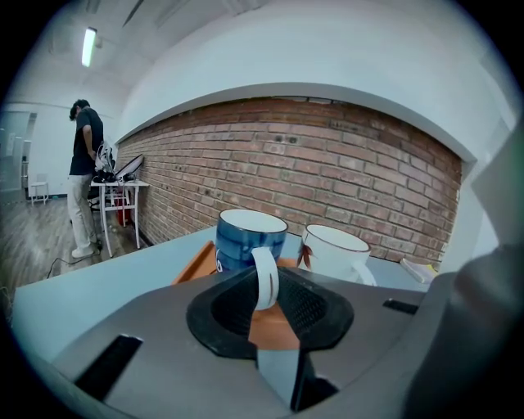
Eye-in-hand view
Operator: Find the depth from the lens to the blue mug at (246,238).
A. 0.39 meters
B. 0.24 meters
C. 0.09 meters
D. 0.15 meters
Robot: C.
